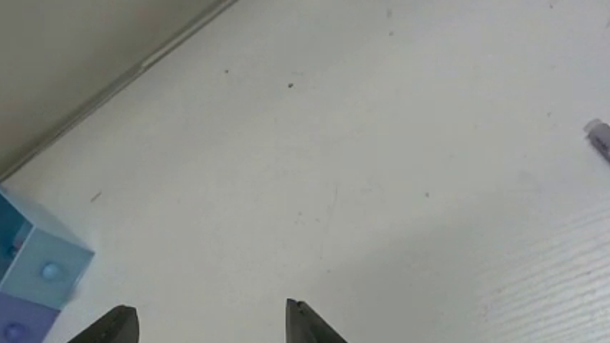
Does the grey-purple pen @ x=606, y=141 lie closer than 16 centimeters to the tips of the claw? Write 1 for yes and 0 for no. 0
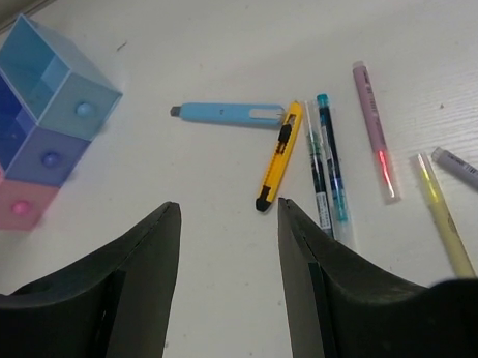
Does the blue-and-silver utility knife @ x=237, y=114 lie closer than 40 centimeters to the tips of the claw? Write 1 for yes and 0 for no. 1
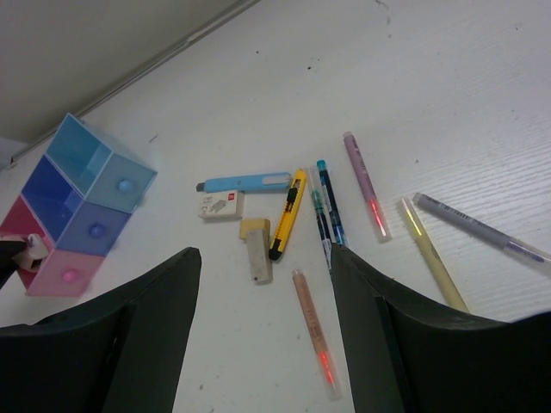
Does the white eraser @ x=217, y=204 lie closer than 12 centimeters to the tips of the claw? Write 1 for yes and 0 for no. 0
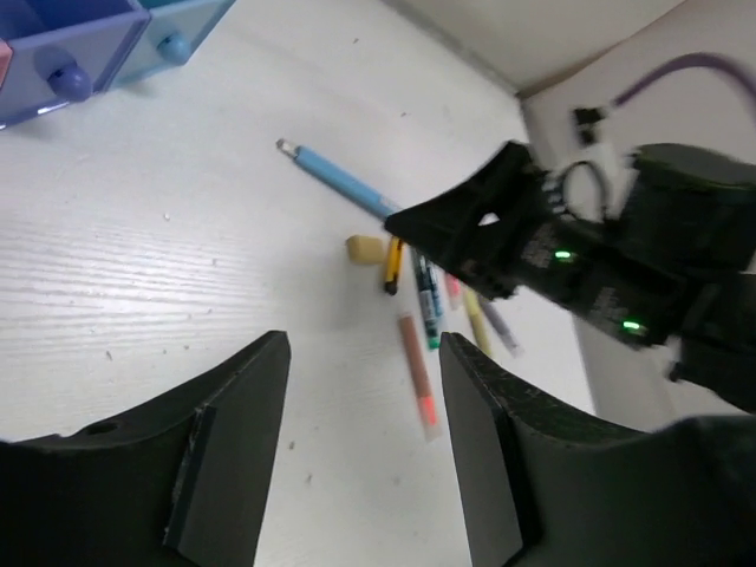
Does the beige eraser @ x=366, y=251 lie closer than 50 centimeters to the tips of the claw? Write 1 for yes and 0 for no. 1
